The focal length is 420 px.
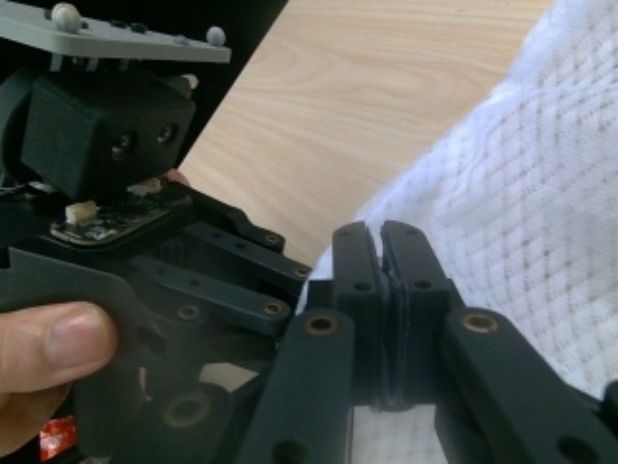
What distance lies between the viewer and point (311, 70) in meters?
0.317

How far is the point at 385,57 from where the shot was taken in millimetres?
266

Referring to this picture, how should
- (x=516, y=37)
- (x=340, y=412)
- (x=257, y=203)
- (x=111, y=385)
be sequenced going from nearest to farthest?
1. (x=340, y=412)
2. (x=111, y=385)
3. (x=516, y=37)
4. (x=257, y=203)

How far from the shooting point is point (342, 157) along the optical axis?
25.6 cm

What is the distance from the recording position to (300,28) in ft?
1.158

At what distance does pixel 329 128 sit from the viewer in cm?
27.6

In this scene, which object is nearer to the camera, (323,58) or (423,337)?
(423,337)

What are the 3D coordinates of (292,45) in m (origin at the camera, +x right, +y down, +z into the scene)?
(-0.013, -0.155, 0.350)

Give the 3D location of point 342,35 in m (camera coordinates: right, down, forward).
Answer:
(0.025, -0.144, 0.307)

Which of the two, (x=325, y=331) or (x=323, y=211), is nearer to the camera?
(x=325, y=331)

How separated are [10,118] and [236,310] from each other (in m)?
0.083

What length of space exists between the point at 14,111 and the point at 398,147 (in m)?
0.170

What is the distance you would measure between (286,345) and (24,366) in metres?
0.071

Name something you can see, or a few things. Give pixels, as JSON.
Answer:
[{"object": "mesh", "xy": [607, 221]}]

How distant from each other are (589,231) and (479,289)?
0.045m

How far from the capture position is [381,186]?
226 millimetres

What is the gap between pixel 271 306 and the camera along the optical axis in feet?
0.351

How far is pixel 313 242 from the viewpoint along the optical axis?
9.57 inches
